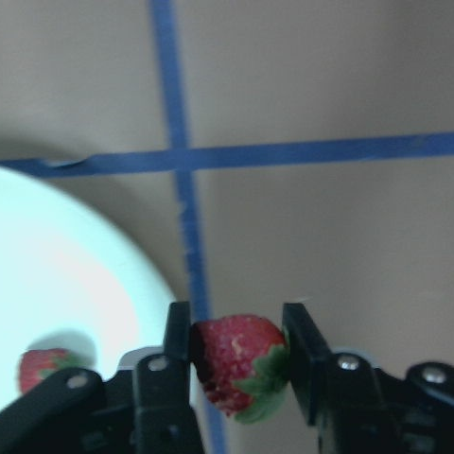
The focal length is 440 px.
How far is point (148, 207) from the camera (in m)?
0.207
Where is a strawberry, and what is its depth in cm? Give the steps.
Position in the image: (238, 352)
Opposite edges: (232, 315), (252, 422)
Size in pixels = √((252 - 232)² + (422 - 315)²) = 109 px
Actual size ≈ 3.4 cm
Depth = focal length · actual size / size in pixels = 440 · 3.4 / 109 = 13.7 cm
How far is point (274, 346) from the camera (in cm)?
14.1
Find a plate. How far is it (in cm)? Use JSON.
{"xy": [11, 269], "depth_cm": 21.8}
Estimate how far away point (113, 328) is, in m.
0.225
